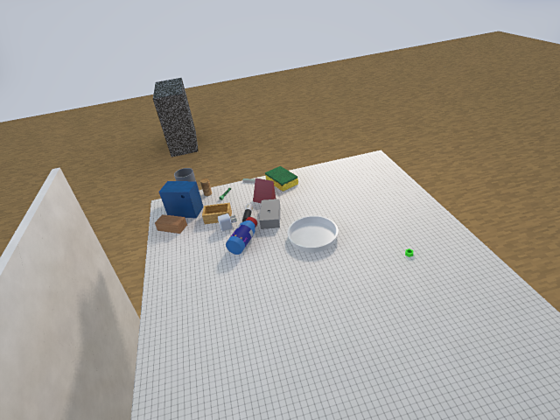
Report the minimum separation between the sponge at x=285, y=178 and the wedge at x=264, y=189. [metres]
0.037
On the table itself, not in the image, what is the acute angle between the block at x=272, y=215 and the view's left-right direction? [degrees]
89
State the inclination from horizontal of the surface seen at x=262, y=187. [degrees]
61
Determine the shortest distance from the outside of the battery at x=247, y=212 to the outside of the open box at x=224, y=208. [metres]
0.034
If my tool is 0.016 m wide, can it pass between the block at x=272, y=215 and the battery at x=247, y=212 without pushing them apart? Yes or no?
Yes
